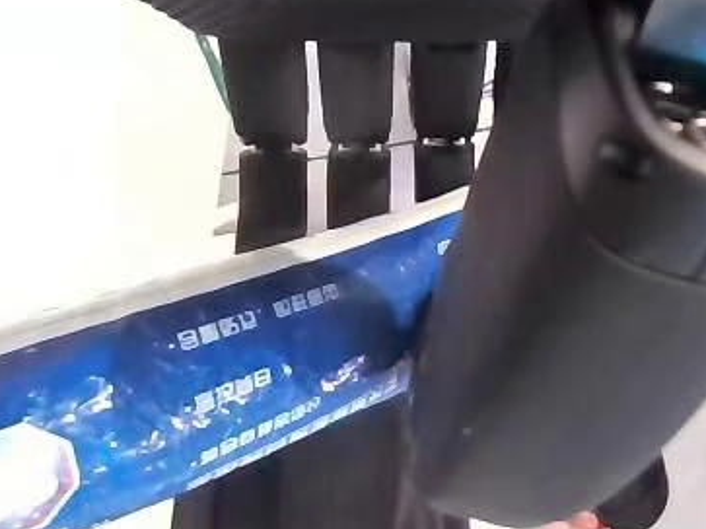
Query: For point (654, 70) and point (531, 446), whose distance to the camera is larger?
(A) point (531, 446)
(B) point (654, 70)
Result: A
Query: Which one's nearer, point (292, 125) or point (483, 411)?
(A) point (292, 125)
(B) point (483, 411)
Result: B
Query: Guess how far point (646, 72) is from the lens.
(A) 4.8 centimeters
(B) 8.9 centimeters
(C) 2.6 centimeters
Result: A
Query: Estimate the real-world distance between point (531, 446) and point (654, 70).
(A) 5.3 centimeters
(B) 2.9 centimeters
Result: A
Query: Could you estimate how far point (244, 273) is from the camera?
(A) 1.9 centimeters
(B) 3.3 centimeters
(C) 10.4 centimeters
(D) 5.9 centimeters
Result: C
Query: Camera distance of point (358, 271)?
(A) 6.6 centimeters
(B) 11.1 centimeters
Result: B
